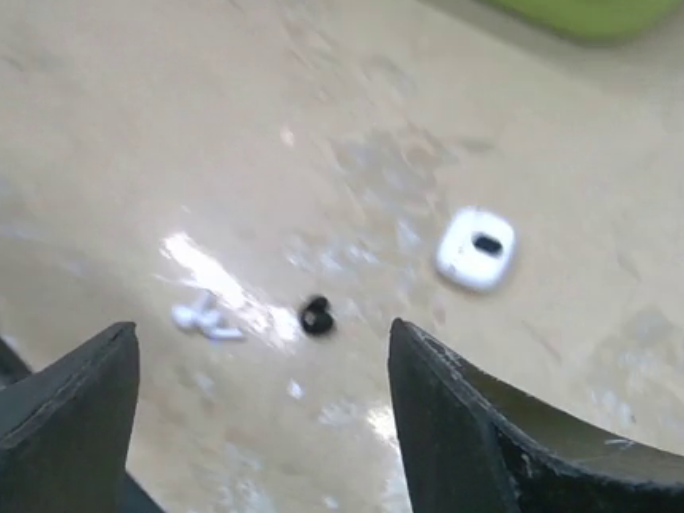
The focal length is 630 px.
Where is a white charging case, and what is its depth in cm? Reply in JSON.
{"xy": [479, 242], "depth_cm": 40.0}
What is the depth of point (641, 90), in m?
0.461
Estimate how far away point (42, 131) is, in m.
0.506
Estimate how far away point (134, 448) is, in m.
0.394
